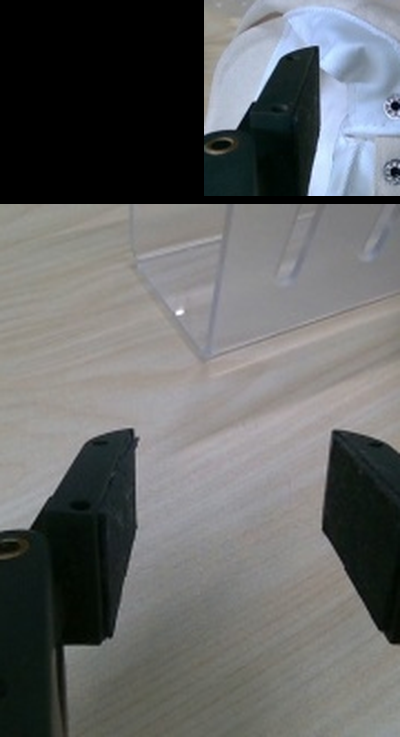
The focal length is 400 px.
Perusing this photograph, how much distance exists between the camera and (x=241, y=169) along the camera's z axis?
6.6 centimetres

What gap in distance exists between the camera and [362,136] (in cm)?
16.5

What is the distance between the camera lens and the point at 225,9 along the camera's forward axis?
15.51 inches

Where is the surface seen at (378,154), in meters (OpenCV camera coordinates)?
(0.030, 0.022, 0.152)

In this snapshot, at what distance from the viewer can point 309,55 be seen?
10.3cm

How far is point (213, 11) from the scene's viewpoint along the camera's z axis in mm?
447

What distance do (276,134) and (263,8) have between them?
0.204m

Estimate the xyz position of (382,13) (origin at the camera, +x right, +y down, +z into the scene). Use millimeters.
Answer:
(35, -37, 168)

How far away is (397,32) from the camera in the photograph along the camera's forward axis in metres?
0.160

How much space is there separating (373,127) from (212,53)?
289 millimetres

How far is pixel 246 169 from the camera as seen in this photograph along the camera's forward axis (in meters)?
0.067

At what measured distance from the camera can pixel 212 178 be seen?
0.065 m

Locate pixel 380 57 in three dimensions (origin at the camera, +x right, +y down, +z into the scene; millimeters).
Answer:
(33, -17, 162)

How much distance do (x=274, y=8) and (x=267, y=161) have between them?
190 mm

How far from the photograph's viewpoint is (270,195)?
0.082 metres
